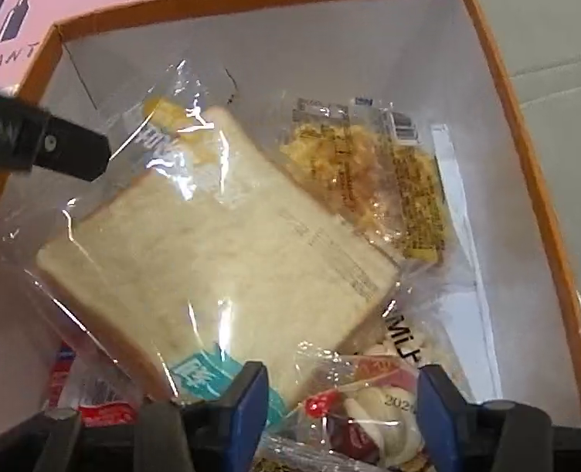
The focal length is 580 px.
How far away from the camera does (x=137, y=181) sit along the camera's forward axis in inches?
8.83

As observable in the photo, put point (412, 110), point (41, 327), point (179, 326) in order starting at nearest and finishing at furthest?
point (179, 326), point (41, 327), point (412, 110)

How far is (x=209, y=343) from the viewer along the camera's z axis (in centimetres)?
20.6

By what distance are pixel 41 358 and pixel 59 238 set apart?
0.064m

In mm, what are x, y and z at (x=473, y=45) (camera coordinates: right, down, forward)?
(80, -85, 238)

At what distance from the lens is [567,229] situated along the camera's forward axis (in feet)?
0.958

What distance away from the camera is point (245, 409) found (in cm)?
10.7

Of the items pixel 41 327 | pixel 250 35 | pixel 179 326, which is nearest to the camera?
pixel 179 326

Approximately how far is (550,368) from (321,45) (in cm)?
19.9

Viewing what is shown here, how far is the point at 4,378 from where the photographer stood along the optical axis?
215 millimetres

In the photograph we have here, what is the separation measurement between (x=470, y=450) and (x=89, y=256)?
0.169m

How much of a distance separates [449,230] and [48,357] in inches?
7.91

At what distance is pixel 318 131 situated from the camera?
295 mm

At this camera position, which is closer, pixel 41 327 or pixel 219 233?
pixel 219 233

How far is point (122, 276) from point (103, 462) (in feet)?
0.451

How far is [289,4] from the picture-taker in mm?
271

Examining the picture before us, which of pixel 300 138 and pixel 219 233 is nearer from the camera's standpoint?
pixel 219 233

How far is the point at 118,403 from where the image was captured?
22.5cm

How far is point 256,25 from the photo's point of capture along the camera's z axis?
0.924 feet

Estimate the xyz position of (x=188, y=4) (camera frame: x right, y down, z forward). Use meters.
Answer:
(-0.053, -0.115, 0.271)

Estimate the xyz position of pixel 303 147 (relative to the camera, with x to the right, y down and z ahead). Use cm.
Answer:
(0.6, -4.5, 28.9)

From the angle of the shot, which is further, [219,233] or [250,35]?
[250,35]

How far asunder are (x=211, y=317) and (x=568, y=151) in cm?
24.2
